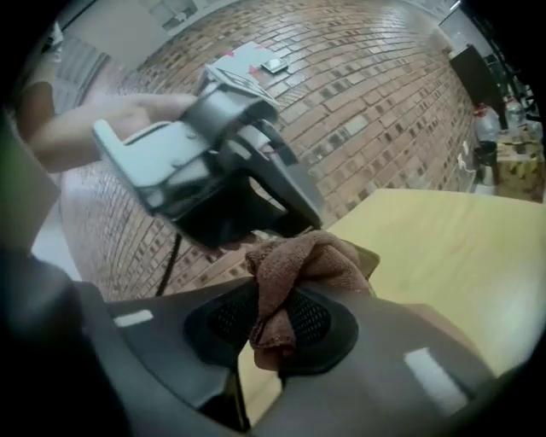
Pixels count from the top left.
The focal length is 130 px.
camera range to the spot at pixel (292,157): 108 millimeters
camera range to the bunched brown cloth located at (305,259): 68 millimeters
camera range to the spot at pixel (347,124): 404 millimeters
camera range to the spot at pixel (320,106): 398 millimeters
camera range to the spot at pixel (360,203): 448 millimeters
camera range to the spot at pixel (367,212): 372 millimeters
